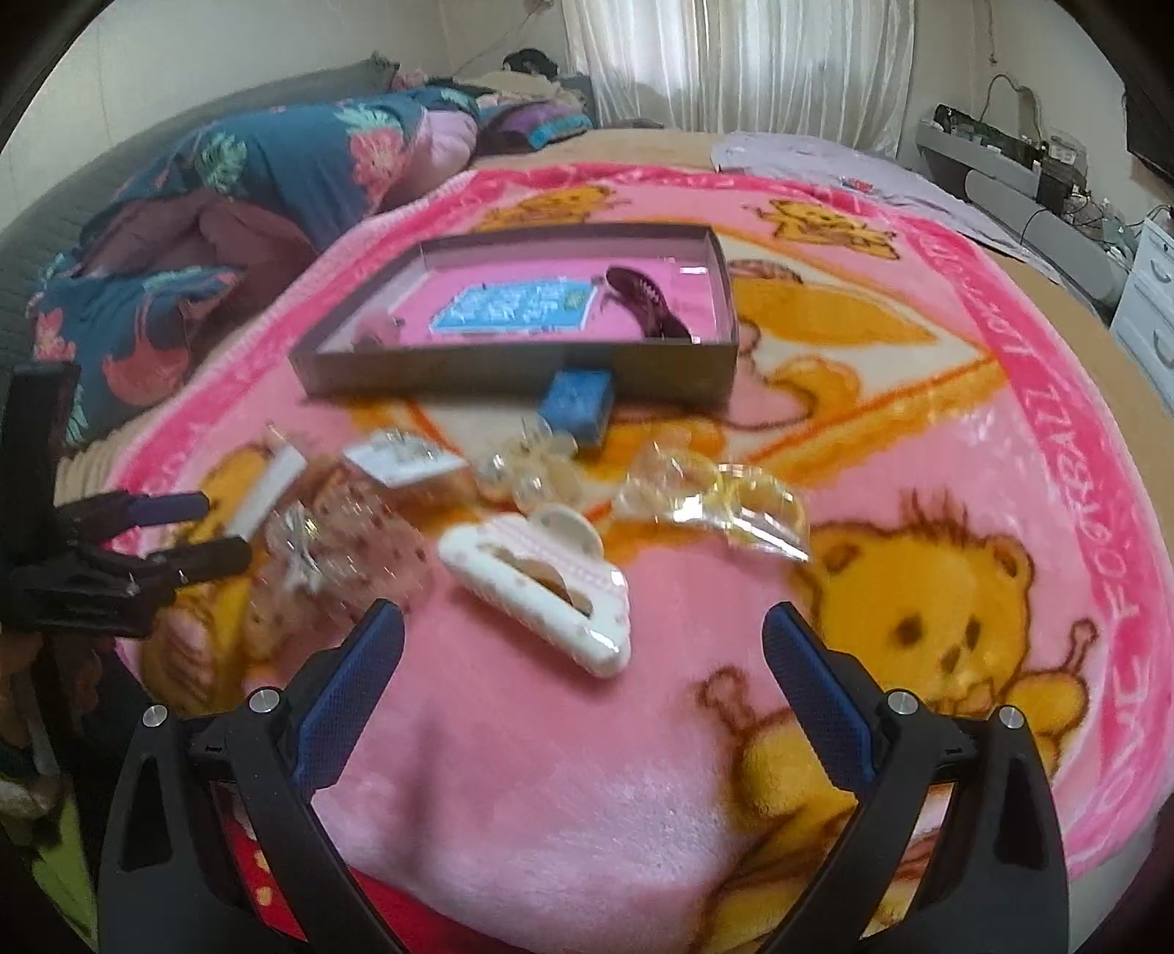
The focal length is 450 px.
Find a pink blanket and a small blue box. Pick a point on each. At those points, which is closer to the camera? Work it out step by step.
Pink blanket: pixel (585, 833), depth ~ 11.7 cm
Small blue box: pixel (580, 398), depth ~ 21.7 cm
Depths: 11.7 < 21.7
Answer: pink blanket
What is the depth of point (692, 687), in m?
0.142
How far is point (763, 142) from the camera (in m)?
1.017
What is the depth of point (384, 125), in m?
0.507
